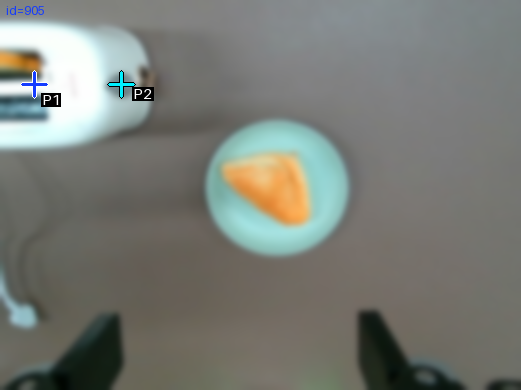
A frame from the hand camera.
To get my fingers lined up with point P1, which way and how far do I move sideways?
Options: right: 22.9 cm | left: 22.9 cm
left: 22.9 cm
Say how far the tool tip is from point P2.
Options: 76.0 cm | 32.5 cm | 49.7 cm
32.5 cm
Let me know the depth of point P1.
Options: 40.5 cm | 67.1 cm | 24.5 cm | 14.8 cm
40.5 cm
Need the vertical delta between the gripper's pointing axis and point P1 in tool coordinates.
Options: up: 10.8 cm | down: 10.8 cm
up: 10.8 cm
